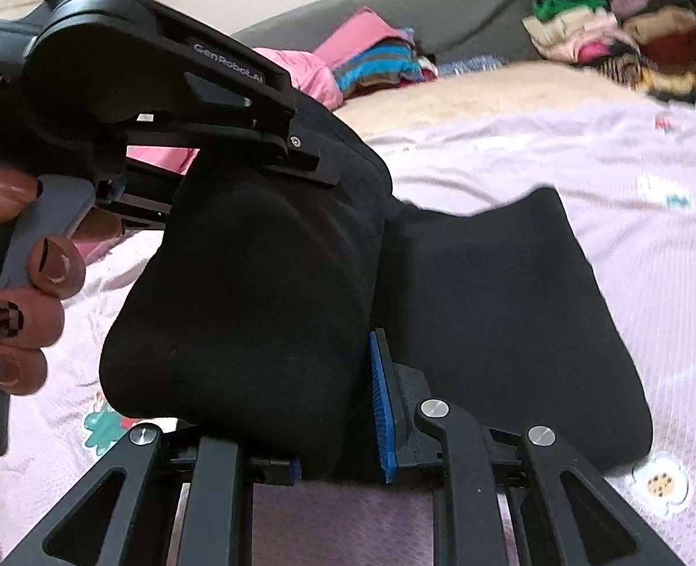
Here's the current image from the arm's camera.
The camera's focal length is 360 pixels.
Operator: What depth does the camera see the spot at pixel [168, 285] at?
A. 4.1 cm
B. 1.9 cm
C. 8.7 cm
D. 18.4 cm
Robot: C.
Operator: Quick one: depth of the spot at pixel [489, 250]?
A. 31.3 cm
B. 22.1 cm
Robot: B.
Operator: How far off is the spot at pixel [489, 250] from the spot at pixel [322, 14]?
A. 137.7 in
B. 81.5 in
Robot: B.
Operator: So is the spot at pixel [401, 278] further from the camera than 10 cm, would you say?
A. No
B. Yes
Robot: B.
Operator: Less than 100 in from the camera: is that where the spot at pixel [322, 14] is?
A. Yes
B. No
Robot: A.
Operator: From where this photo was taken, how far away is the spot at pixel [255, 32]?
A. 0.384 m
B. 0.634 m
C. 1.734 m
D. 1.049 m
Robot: C.
